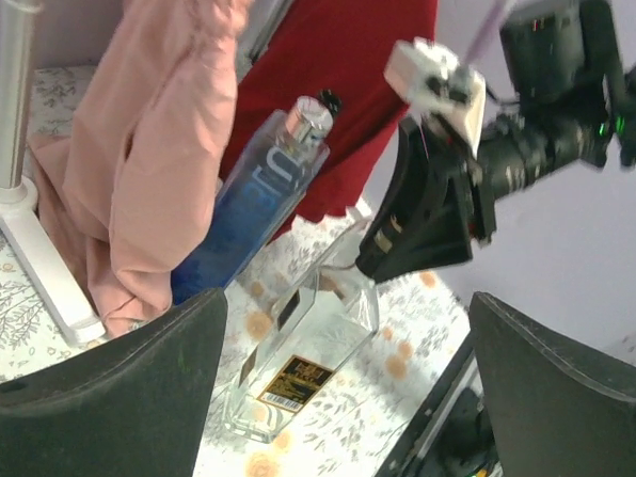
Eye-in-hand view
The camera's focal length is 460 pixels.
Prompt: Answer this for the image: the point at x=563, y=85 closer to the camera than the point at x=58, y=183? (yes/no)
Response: yes

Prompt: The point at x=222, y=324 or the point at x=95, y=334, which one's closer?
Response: Should be the point at x=222, y=324.

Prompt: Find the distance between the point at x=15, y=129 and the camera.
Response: That's 0.439 m.

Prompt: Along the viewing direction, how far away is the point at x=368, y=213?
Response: It's about 0.835 m away.

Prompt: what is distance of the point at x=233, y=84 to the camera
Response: 0.291 m or so.

